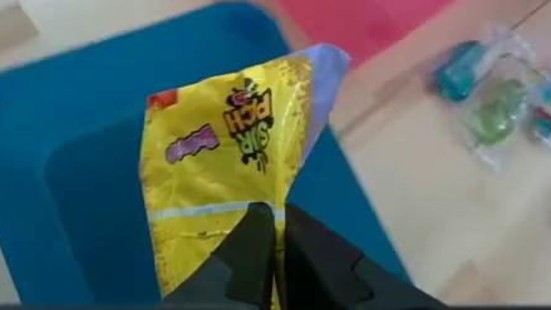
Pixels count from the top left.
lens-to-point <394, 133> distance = 0.25 meters
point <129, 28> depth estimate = 0.22 meters
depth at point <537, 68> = 0.30 meters
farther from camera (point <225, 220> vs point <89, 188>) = point <89, 188>
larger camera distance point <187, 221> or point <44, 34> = point <44, 34>
